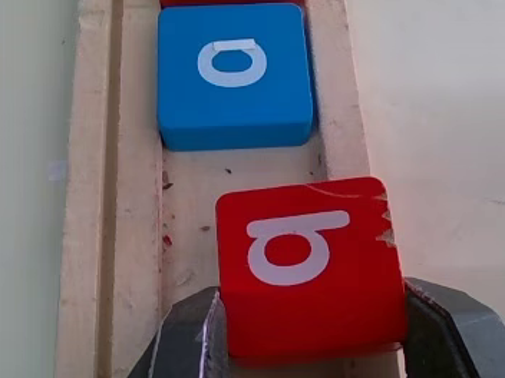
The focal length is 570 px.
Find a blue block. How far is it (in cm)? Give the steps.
Position in the image: (233, 62)
Opposite edges: (158, 80), (308, 73)
Apparent span = sqrt((308 - 158)^2 + (80 - 73)^2) = 150 px
Physical span ≈ 3.0 cm
Depth = focal length * physical span / apparent span = 570 * 3.0 / 150 = 11.4 cm
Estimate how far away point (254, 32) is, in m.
0.12
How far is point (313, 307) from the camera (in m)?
0.09
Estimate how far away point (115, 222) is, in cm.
11.0
